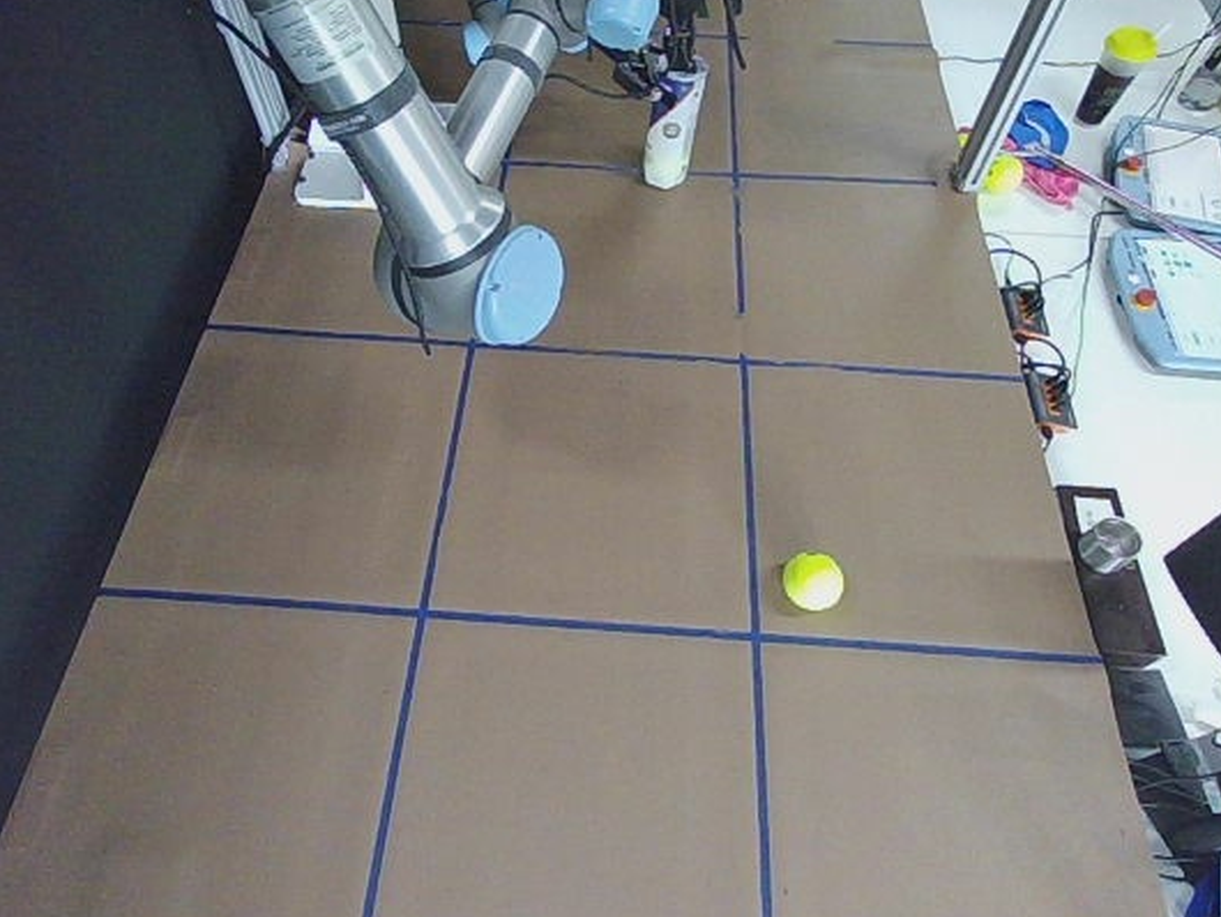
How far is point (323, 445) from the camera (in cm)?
115.7
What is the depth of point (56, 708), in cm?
96.4
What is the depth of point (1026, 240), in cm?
151.6
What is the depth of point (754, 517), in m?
1.09
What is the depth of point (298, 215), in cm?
140.4
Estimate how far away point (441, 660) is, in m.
0.99
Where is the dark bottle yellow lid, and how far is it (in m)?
(1127, 49), 1.564 m
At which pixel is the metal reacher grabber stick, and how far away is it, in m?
(1111, 192), 1.559 m
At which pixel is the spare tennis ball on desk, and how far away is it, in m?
(1005, 176), 1.551 m
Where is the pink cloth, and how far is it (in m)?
(1058, 185), 1.574 m
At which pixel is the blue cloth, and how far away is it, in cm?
(1037, 123), 168.7 cm
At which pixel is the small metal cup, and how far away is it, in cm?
(1111, 544), 108.5 cm
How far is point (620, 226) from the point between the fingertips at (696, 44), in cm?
30.3
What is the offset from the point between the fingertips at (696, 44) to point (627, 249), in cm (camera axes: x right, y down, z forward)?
-9.4, 27.9, 12.7
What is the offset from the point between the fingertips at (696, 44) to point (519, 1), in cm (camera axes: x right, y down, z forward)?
-24.2, 2.9, -21.0
